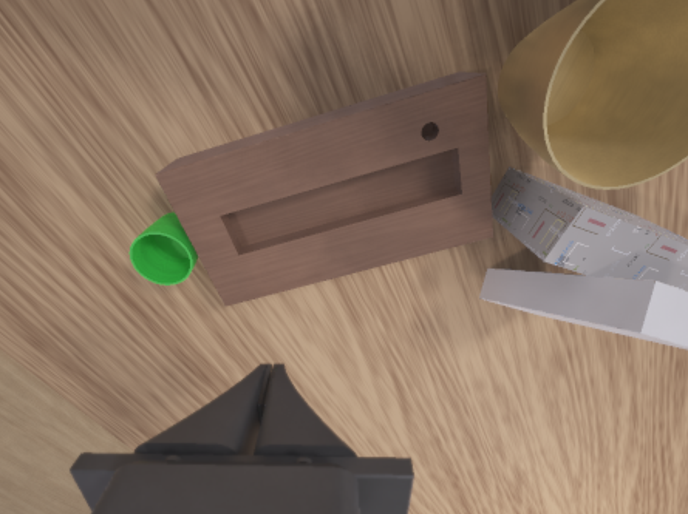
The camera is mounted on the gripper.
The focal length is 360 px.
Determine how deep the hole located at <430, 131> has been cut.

0.012m.

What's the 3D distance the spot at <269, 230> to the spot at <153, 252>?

0.094m.

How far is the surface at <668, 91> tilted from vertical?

11 degrees.

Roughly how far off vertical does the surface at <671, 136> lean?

8 degrees.

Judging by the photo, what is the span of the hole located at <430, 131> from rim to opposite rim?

0.010m.

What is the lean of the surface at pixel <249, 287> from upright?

90 degrees.

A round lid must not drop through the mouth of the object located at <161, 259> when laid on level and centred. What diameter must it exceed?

0.038m.

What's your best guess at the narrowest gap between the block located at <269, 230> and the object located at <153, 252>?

0.004m.

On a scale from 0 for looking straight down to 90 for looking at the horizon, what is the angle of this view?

28 degrees.

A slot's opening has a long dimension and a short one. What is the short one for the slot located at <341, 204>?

0.030m.

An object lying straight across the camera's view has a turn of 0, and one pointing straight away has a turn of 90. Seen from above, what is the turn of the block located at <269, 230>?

14 degrees.

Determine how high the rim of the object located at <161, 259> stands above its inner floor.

0.035m.

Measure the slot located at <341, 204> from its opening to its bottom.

0.013m.

